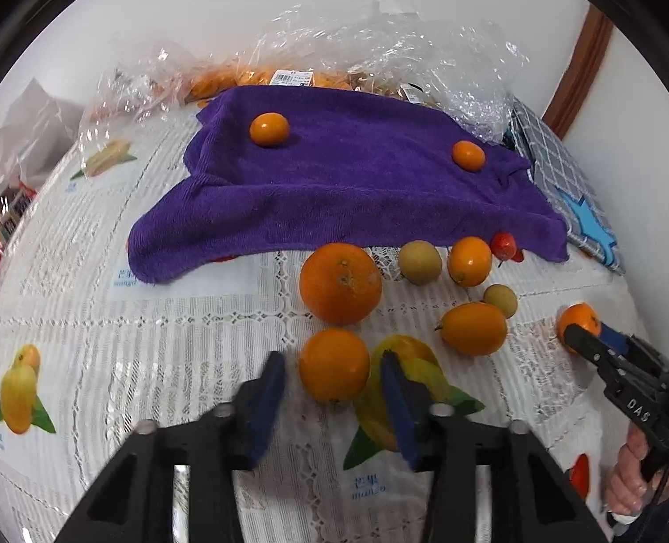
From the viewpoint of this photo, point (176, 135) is 22.9 cm away.
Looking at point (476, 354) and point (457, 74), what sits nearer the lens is point (476, 354).
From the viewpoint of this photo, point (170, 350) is 11.5 cm away.
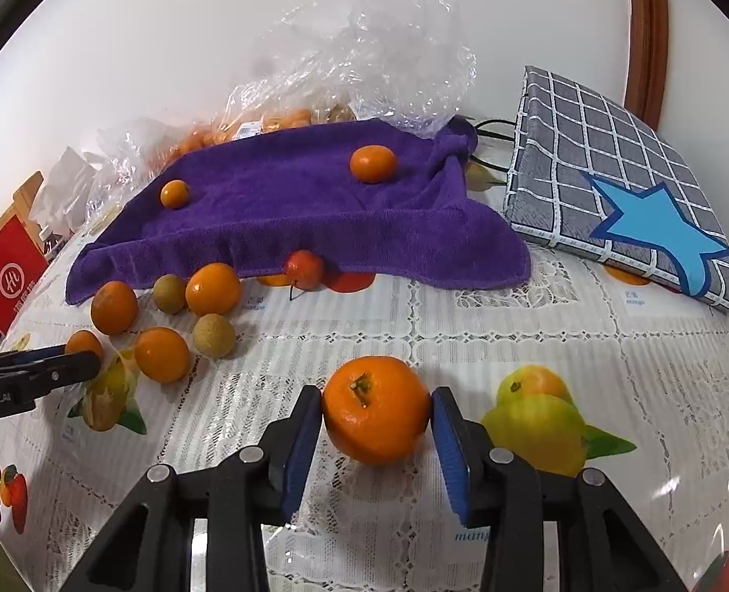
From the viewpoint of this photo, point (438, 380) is 14.2 cm away.
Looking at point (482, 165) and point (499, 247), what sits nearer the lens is point (499, 247).
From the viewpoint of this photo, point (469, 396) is 13.4 cm away.
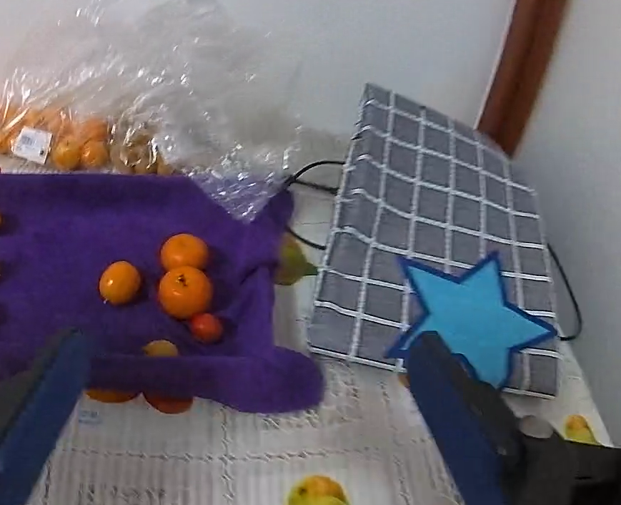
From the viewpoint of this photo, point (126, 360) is 27.5 cm away.
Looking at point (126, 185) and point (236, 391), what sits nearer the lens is point (236, 391).
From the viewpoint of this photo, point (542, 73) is 54.0 cm away.
